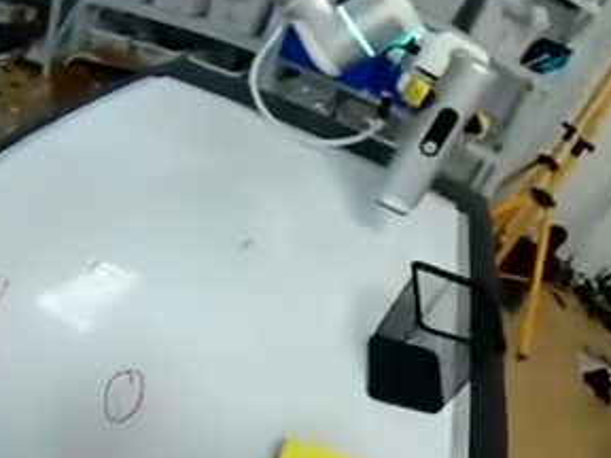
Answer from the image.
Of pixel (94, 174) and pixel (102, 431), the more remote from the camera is pixel (94, 174).
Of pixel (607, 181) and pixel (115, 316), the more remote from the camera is pixel (607, 181).
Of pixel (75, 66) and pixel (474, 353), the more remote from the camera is pixel (75, 66).
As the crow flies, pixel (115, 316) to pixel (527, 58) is 1.87 m.
